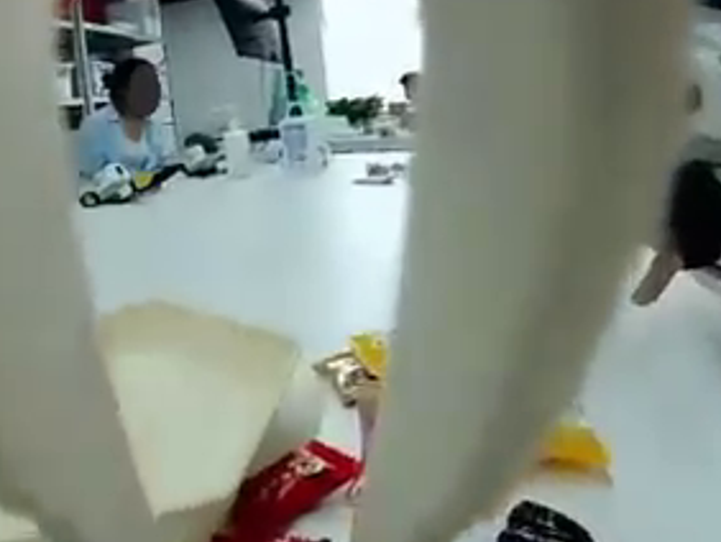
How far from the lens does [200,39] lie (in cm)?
450.5

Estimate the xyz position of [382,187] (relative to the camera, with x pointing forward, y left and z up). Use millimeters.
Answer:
(956, -41, 148)

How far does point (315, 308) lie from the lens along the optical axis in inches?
14.80

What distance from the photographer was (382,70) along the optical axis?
4.78 meters

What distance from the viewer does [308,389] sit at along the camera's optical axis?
259mm

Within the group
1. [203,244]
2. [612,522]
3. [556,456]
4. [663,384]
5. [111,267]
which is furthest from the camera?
[203,244]

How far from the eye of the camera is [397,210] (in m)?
0.73

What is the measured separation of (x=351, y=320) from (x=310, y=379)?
0.09m

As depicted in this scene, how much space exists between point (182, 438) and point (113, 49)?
14.354 ft

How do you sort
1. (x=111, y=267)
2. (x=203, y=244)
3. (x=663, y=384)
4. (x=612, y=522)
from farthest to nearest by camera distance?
(x=203, y=244)
(x=111, y=267)
(x=663, y=384)
(x=612, y=522)

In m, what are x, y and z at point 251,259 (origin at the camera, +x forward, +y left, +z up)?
(0.514, 0.104, 0.012)

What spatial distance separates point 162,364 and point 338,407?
0.10 metres

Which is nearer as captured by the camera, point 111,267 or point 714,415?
point 714,415

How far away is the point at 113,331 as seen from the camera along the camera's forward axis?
0.28 metres

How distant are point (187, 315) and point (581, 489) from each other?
0.21 meters

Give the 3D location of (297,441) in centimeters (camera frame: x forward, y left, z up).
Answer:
(21.2, 2.5, -6.9)

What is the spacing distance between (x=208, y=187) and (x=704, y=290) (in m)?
0.98

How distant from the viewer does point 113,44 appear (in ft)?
11.97

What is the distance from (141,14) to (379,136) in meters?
2.48

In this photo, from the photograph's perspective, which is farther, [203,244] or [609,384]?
[203,244]

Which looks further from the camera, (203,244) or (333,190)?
(333,190)

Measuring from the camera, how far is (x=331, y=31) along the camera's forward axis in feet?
15.55

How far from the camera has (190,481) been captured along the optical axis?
0.587 feet
